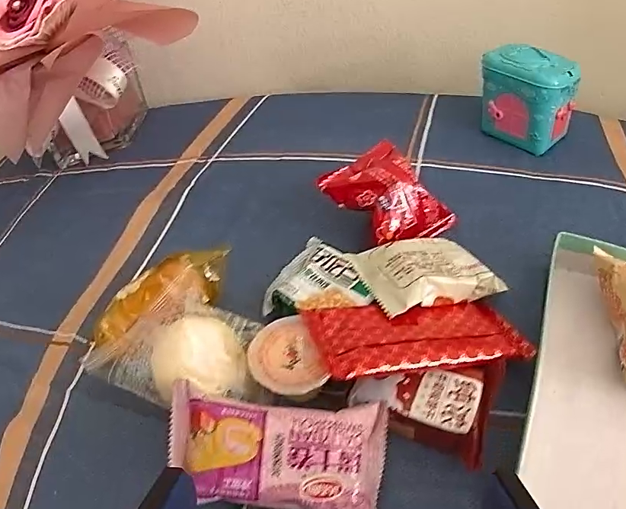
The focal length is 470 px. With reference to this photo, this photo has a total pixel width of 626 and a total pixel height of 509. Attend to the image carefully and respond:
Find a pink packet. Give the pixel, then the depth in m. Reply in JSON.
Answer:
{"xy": [289, 461], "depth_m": 0.192}

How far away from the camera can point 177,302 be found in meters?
0.261

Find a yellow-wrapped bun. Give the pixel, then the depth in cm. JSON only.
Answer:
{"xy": [162, 289], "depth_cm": 27.0}

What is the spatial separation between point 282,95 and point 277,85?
0.138 ft

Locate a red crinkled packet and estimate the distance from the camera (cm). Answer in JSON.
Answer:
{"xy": [384, 192], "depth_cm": 31.1}

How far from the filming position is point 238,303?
31.6cm

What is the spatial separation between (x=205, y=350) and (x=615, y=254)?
0.265 meters

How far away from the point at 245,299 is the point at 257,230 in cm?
7.2

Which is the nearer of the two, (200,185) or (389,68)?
(200,185)

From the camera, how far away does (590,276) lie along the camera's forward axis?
11.27 inches

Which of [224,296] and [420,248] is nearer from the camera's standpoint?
[420,248]

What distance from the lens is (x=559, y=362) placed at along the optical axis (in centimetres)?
24.3

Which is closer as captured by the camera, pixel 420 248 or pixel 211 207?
pixel 420 248

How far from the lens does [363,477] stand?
19.6 cm

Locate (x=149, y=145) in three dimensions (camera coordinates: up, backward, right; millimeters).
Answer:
(135, -523, -191)

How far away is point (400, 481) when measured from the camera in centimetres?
21.3

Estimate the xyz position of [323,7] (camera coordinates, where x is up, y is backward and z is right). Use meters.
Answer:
(0.301, -0.509, 0.009)

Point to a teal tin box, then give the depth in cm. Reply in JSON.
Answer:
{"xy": [527, 94], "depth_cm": 36.7}

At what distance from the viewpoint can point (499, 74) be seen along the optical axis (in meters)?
0.376

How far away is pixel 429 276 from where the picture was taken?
260mm

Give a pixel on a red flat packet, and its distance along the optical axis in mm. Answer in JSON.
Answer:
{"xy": [415, 335], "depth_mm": 235}

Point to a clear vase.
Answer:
(124, 99)

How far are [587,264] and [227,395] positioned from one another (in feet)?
0.818
